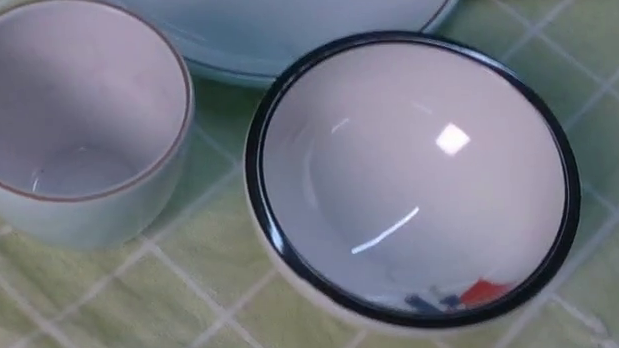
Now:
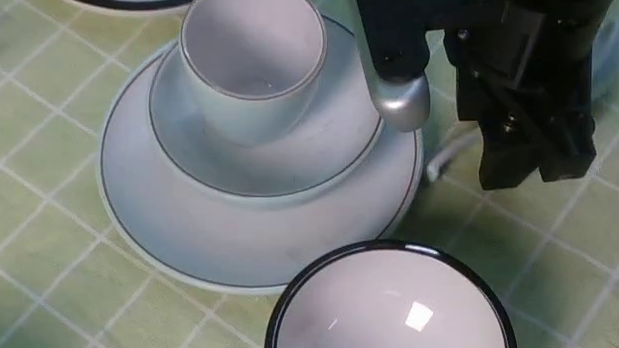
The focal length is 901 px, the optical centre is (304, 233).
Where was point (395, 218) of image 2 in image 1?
[430, 23]
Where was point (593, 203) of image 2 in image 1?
out of view
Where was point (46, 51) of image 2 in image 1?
out of view
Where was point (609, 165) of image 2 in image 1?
out of view
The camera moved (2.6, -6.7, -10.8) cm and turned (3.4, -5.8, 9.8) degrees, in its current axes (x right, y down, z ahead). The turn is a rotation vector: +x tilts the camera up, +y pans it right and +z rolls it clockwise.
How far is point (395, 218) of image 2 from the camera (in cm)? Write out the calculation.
Match in image 1: (430, 23)
Lens distortion: small
With the camera's turn undone = (430, 23) rotated by (-3.4, 5.8, -9.8) degrees = (488, 49)
Disparity in y = 49 - 218 = -169 px
Pixels from centre = 49 - 233 = -184 px
Depth = (focal length * move down - pixels from centre * move ahead) / disparity = (901 * (-6.7) - (-184) * (-10.8)) / (-169) = (-6036.7 - 1987.2) / (-169) = -8023.9 / (-169) = 47.5 cm
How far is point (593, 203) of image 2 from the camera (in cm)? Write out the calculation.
Match in image 1: out of view, so can't triangulate
Estimated depth: about 49.2 cm
